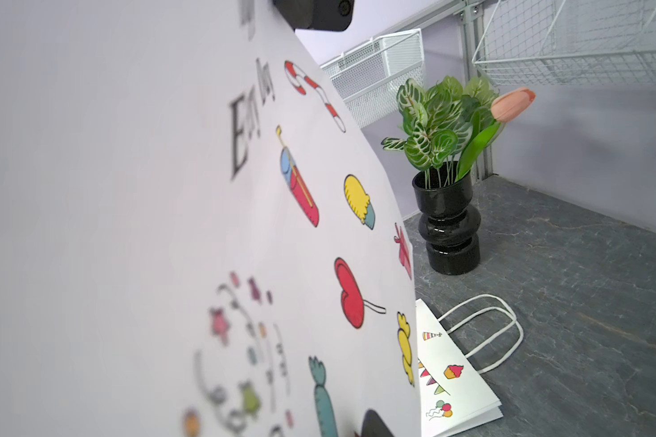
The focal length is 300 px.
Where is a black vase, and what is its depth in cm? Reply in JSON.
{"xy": [450, 219], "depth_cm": 52.4}
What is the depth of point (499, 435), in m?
0.365
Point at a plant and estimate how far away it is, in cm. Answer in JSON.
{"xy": [450, 127], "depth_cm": 43.9}
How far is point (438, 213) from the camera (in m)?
0.520
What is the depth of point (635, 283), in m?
0.429
